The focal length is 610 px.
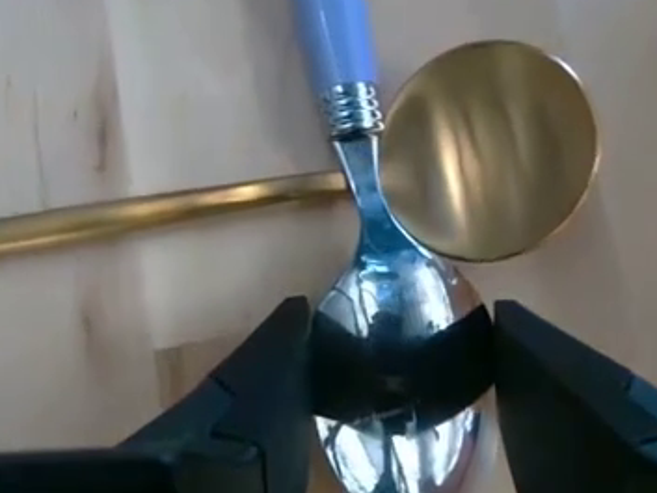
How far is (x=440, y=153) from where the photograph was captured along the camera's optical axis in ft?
0.350

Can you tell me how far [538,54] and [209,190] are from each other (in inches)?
2.54

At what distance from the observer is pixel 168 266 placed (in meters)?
0.109

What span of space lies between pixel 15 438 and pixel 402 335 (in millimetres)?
69

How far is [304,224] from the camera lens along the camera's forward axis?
0.356 ft

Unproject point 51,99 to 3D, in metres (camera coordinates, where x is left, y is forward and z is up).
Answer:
(0.051, 0.111, 0.027)

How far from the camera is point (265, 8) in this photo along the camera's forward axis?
11.1 centimetres

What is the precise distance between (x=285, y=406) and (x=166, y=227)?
0.049m

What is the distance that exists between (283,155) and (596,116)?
0.058m

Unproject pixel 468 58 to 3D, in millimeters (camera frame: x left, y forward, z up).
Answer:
(-25, 108, 34)

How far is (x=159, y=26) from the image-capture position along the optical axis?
0.112 meters

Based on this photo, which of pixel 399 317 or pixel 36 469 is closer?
pixel 36 469

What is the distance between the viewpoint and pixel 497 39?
0.352 feet

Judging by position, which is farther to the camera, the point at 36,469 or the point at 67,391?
the point at 67,391

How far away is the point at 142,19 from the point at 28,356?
64 mm

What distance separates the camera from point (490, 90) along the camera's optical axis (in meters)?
0.107

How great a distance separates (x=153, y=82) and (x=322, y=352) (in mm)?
58

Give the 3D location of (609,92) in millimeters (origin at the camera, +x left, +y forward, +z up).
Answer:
(-52, 109, 29)

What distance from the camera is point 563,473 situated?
7.3cm

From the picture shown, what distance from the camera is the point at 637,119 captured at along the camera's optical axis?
10.8cm
